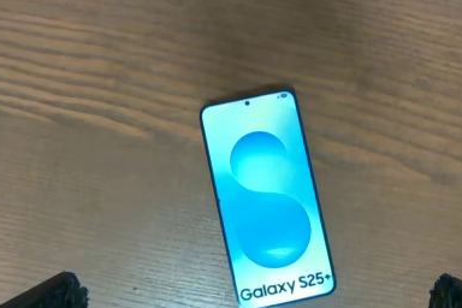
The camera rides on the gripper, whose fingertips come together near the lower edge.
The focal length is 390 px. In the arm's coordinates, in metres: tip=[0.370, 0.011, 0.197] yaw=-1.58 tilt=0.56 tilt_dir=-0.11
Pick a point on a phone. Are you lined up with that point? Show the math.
Phone: pixel (266, 199)
Where the gripper would land: (242, 229)
Error right in the image: about 0.017 m
Error up in the image: about 0.023 m
Image right, in the arm's axes = (cos(yaw), sin(yaw)) = (cos(-1.58), sin(-1.58)) = (-0.009, -1.000)
Image up, in the arm's axes = (-sin(yaw), cos(yaw)) = (1.000, -0.009)
Move = error right * image right + error up * image up = 0.017 * (-0.009, -1.000) + 0.023 * (1.000, -0.009) = (0.023, -0.017) m
New position = tip + move = (0.370, 0.011) + (0.023, -0.017) = (0.393, -0.006) m
Length of the move = sqrt(0.023^2 + (-0.017)^2) = 0.029 m
Lined up (within 0.02 m)? 0.029 >= 0.02, so no
